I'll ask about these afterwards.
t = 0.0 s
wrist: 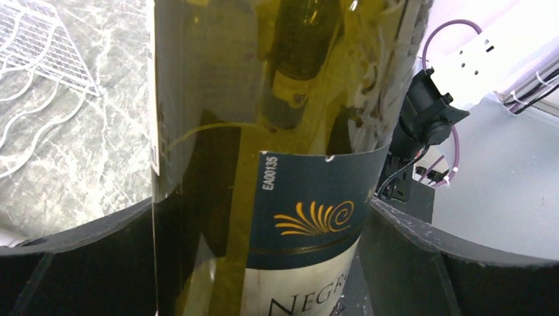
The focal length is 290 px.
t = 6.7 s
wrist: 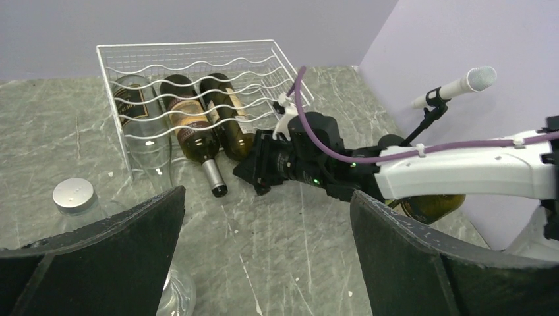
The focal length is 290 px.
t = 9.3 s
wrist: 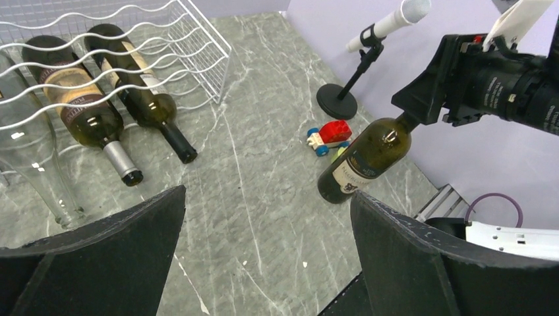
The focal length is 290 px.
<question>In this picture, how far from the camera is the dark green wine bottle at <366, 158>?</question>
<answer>About 45.8 centimeters.</answer>
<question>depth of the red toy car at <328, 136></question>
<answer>About 61.3 centimeters.</answer>
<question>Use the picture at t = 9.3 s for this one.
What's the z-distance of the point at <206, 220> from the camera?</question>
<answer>About 47.4 centimeters.</answer>
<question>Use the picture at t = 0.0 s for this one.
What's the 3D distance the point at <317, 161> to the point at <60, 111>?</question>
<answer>About 48.2 centimeters.</answer>
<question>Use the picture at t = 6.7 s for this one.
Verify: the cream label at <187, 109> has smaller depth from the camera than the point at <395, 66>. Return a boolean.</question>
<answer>True</answer>
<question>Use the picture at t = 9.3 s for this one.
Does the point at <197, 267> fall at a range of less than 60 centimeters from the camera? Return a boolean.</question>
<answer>True</answer>
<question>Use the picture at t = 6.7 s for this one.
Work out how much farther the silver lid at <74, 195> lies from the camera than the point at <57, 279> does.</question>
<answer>About 20.1 centimeters.</answer>
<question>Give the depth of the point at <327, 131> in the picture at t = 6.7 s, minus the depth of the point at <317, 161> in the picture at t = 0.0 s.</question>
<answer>31.9 centimeters.</answer>
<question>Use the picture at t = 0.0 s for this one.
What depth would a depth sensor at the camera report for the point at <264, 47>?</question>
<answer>About 6.1 centimeters.</answer>
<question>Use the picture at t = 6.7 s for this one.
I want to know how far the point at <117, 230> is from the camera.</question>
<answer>About 8.7 centimeters.</answer>
